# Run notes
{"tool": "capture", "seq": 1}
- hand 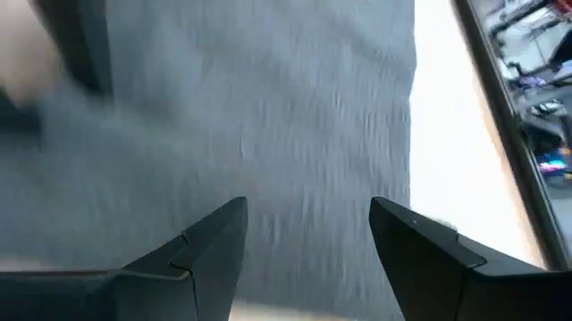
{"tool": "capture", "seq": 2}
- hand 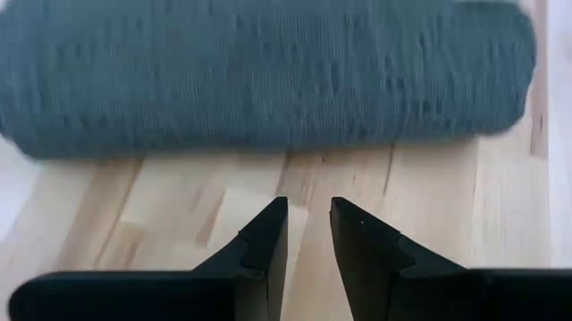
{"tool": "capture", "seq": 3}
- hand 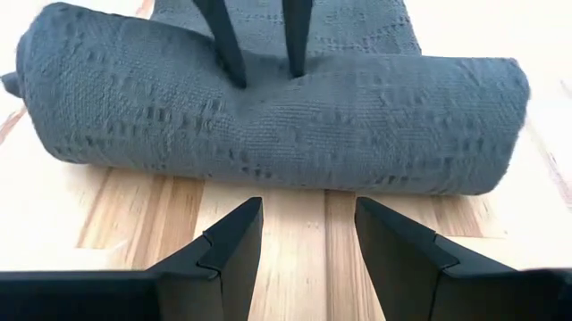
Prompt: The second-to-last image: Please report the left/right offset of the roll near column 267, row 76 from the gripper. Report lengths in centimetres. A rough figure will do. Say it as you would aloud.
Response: two centimetres to the left

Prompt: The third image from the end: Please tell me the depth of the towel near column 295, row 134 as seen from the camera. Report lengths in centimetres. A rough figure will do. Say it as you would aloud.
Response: twenty centimetres

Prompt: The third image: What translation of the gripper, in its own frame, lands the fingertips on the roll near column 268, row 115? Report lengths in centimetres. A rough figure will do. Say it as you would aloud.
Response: two centimetres to the left / three centimetres up / four centimetres forward

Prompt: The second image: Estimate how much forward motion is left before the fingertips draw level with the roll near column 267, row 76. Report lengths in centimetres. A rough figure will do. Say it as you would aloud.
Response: three centimetres

